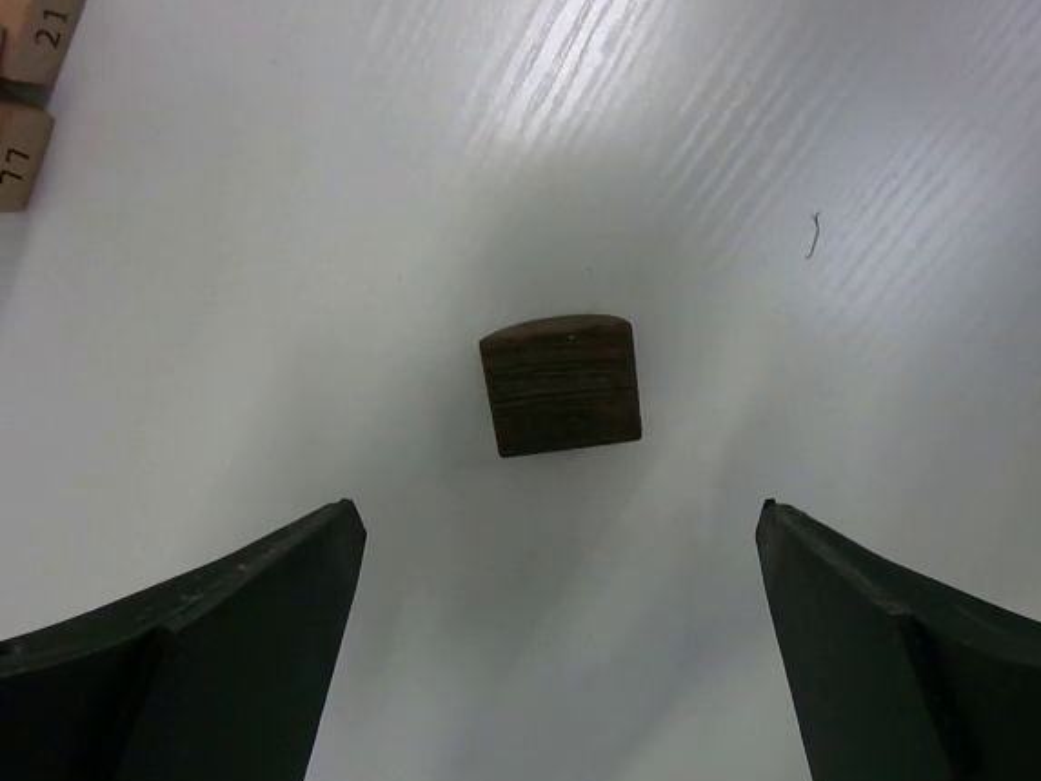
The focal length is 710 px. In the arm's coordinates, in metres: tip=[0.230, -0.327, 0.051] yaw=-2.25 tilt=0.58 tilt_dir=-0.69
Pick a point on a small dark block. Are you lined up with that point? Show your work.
Small dark block: at (558, 375)
Going straight down, the gripper lands at: (560, 455)
Error right in the image ≈ 0.001 m
Error up in the image ≈ 0.025 m
Image right, in the arm's axes = (cos(yaw), sin(yaw)) = (cos(-2.25), sin(-2.25)) = (-0.628, -0.778)
Image up, in the arm's axes = (-sin(yaw), cos(yaw)) = (0.778, -0.628)
Move = error right · image right + error up · image up = 0.001 · (-0.628, -0.778) + 0.025 · (0.778, -0.628) = (0.019, -0.016) m
Target = tip + move = (0.230, -0.327) + (0.019, -0.016) = (0.249, -0.343) m
Length of the move = √(0.019² + (-0.016)²) = 0.025 m
Lined up (within 0.02 m)? 0.025 ≥ 0.02, so no
